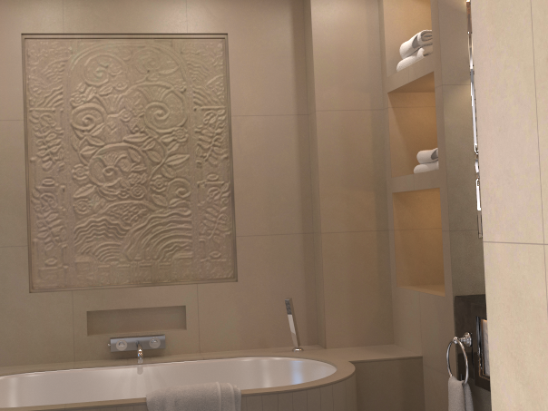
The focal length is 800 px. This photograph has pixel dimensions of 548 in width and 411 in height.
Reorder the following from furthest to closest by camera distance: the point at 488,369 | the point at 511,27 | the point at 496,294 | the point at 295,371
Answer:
the point at 295,371 > the point at 488,369 > the point at 496,294 > the point at 511,27

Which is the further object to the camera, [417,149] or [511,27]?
[417,149]

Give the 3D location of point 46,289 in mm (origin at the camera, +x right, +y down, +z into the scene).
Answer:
(-1159, 430, 4070)

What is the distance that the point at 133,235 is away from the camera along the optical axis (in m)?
4.18

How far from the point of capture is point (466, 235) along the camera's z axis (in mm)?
3553

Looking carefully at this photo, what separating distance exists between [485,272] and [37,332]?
3077 mm

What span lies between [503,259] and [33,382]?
302 centimetres

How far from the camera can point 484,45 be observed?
55.6 inches

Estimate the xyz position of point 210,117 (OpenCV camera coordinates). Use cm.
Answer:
(-34, -47, 428)

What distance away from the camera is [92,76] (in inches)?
164

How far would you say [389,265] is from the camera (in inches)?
168

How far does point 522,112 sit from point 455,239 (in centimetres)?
230

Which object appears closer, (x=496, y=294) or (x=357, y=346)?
(x=496, y=294)

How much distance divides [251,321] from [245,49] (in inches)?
57.2

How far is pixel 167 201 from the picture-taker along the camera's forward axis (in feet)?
13.8

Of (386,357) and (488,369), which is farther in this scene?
(386,357)

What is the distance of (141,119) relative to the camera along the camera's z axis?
166 inches

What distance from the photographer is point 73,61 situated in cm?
413

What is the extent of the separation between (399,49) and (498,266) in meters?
3.00

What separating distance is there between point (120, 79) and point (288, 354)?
1.67 meters

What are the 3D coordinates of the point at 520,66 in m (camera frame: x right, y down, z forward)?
(0.39, -0.22, 1.30)

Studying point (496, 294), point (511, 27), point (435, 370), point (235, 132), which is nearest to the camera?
point (511, 27)

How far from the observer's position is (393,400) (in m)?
3.86
